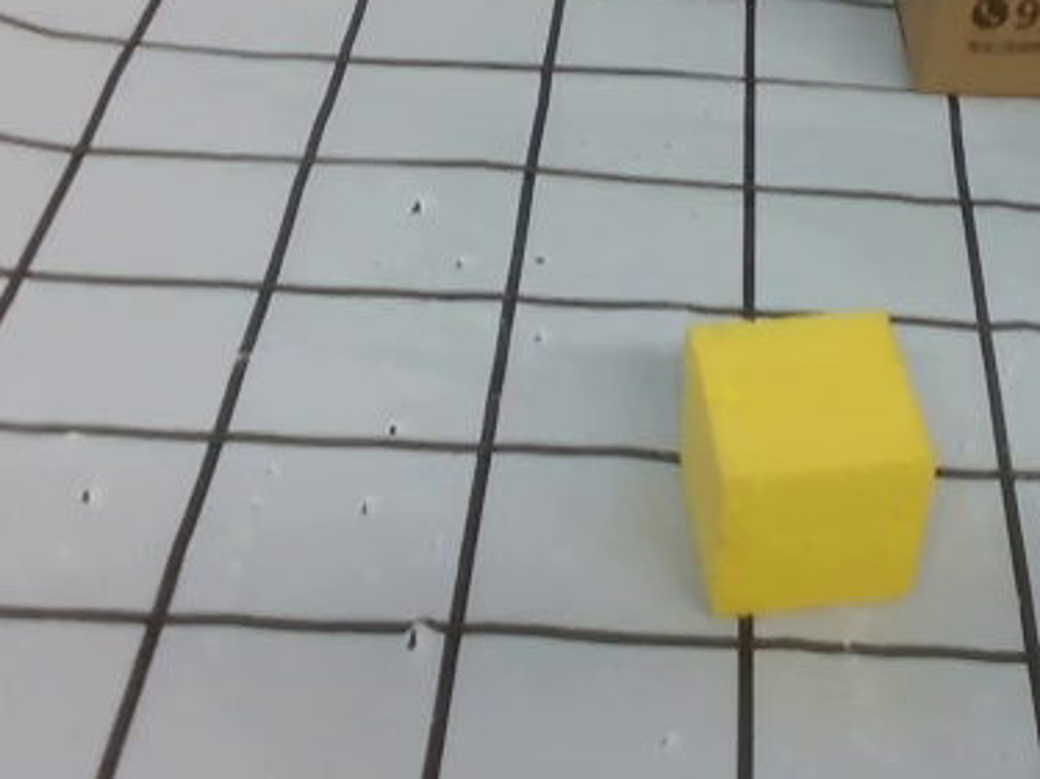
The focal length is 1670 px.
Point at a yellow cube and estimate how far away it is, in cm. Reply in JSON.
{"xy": [808, 458], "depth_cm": 27.8}
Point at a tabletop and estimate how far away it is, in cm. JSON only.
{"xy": [284, 261], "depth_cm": 36.2}
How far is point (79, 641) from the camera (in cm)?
28.7
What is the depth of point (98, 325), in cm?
34.4
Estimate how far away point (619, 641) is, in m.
0.29
